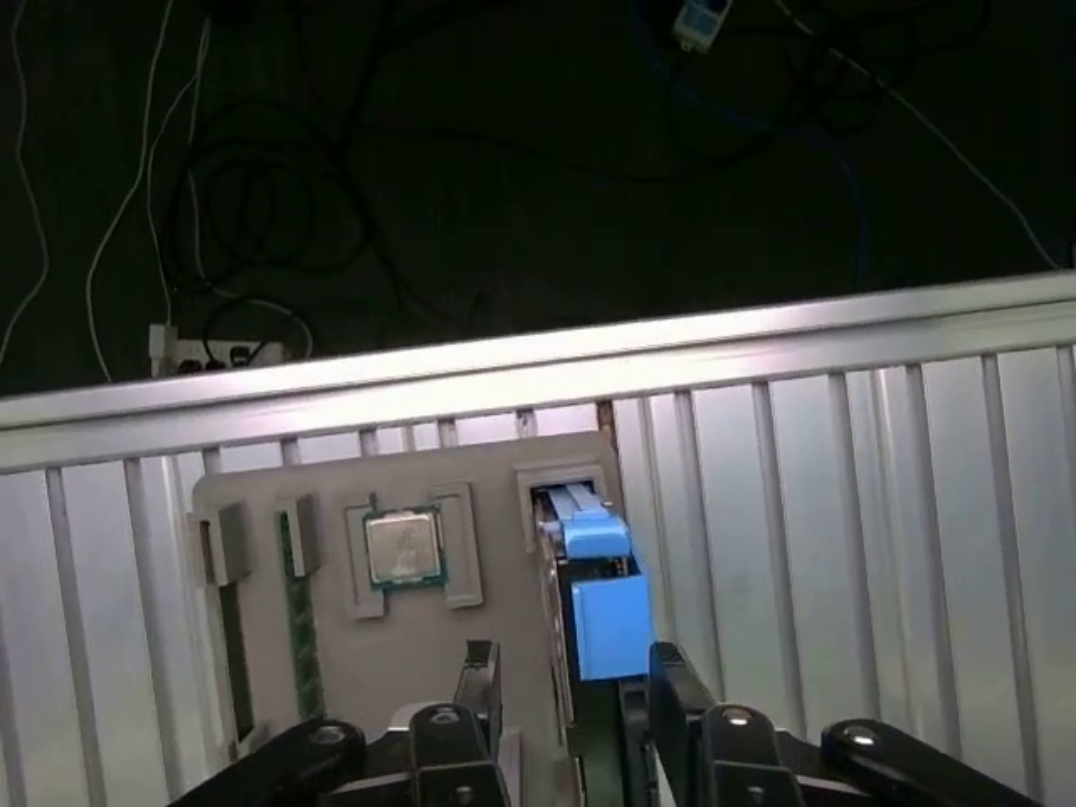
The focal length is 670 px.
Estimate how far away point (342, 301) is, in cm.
115.9
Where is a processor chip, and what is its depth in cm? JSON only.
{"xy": [400, 538], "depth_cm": 31.3}
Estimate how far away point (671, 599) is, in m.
0.34
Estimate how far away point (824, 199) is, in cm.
117.2
